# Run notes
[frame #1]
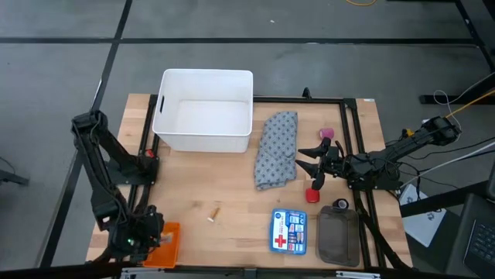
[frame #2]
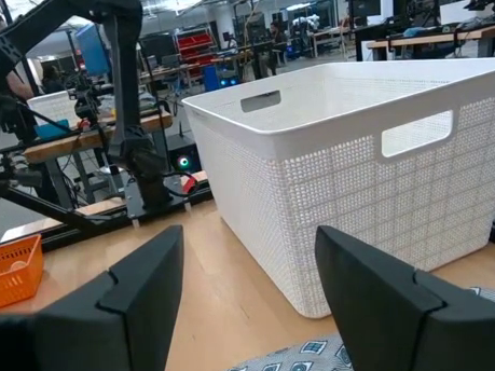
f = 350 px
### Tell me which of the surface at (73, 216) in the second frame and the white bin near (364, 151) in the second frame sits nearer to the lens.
The white bin near (364, 151) in the second frame is closest.

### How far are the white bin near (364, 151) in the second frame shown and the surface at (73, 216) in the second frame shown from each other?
Estimated: 55.1 centimetres.

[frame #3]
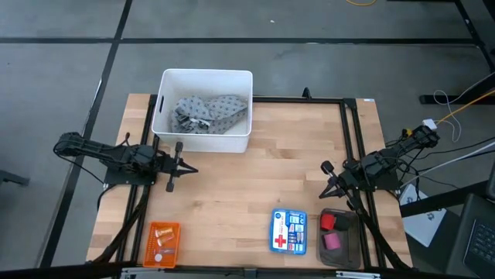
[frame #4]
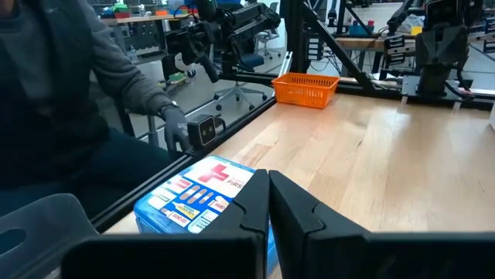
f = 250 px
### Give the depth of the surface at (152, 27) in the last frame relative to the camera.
It's 354.9 centimetres away.

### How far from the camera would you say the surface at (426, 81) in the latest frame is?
Around 61.0 centimetres.

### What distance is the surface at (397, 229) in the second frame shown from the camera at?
About 36.6 centimetres.

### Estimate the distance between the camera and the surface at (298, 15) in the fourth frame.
Roughly 70.4 centimetres.

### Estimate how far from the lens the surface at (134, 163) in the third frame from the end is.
Looks like 65.5 centimetres.

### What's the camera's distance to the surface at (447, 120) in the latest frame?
That's 53.1 centimetres.

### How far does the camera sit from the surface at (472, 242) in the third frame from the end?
It's 42.4 centimetres away.

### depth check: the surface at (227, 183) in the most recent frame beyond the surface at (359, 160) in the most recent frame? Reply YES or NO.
NO.

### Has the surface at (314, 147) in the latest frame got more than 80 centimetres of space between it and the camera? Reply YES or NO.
NO.

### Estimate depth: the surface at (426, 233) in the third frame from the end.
It's 38.6 centimetres away.

